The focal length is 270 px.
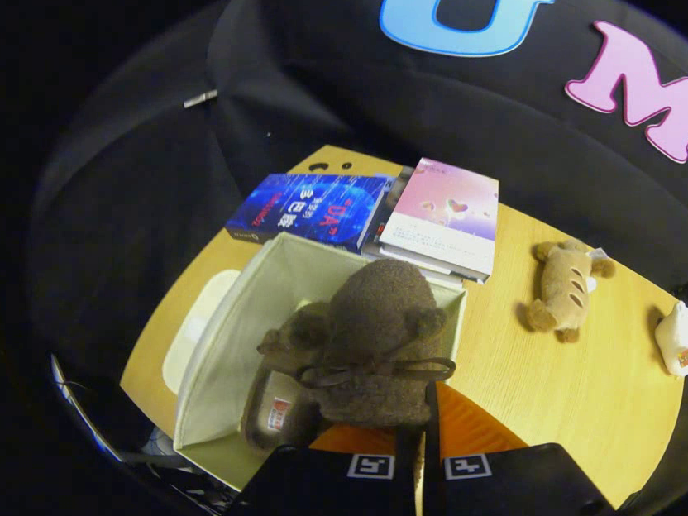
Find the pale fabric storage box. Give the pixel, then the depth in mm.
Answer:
(217, 354), 228 mm

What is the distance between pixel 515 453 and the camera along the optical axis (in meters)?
0.047

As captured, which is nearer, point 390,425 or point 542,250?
point 390,425

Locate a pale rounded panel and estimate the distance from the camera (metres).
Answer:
[197,321], 0.436 metres

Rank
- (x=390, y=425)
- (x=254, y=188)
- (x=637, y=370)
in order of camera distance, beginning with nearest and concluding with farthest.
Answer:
(x=390, y=425), (x=637, y=370), (x=254, y=188)

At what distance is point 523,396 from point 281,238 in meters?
0.399

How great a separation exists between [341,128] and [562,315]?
73.9 cm

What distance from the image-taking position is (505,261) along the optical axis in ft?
1.393

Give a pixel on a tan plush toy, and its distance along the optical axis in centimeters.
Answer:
[564,289], 31.8 centimeters

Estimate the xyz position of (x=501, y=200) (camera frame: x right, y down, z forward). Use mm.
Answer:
(385, -176, 587)

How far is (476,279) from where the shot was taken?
0.327 m

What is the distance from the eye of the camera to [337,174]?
2.078ft

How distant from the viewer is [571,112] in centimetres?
31.6

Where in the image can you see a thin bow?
(336, 375)

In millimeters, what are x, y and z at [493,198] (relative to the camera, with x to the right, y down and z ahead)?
(246, -121, 401)

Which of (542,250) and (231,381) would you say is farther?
(542,250)

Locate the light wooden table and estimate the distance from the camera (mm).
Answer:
[574, 396], 248 mm

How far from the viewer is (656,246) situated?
1.184 feet

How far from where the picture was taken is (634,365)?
239 millimetres

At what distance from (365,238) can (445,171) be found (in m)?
0.228

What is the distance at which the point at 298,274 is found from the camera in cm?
32.8

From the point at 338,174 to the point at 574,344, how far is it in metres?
0.645

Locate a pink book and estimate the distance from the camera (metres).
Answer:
(445, 213), 0.376 metres
